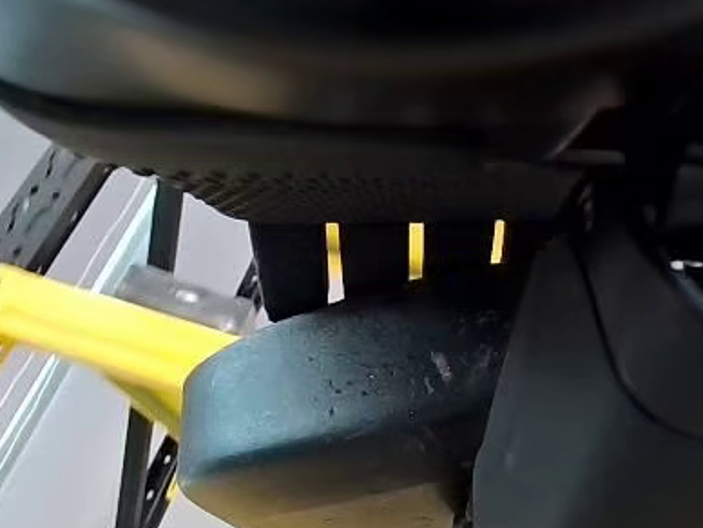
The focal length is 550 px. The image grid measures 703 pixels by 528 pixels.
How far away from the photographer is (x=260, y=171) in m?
0.068

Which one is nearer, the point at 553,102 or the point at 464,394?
the point at 553,102

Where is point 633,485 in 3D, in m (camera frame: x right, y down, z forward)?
(0.031, 0.025, 0.056)

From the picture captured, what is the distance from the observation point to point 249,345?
0.117 meters

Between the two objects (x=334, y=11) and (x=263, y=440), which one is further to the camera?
(x=263, y=440)

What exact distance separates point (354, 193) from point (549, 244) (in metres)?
0.028

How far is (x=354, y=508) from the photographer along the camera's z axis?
99mm

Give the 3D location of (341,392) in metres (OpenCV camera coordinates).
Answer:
(-0.002, 0.024, 0.097)

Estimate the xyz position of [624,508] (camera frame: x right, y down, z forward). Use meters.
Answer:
(0.031, 0.028, 0.058)

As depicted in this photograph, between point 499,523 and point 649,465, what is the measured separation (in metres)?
0.032

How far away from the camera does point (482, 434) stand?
0.277 feet

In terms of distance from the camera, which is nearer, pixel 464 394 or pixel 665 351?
pixel 665 351

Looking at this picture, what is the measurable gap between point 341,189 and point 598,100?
0.036 meters

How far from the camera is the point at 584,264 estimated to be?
59 millimetres

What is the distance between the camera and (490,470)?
0.080 metres

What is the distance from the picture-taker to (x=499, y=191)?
0.236 ft

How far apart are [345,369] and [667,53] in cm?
7.1

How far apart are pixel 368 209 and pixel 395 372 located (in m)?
0.029

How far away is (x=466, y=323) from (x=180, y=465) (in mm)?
66

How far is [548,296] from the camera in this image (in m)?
0.066

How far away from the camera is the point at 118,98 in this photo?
0.062m
